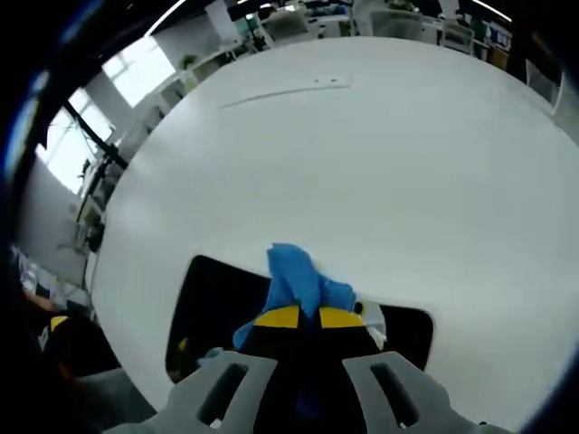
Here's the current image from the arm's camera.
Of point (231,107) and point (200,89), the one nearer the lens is point (231,107).
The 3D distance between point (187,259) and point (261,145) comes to 0.170 m.
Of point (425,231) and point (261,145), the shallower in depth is point (425,231).
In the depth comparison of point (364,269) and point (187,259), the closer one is point (364,269).
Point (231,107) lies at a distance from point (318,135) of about 0.257 m.
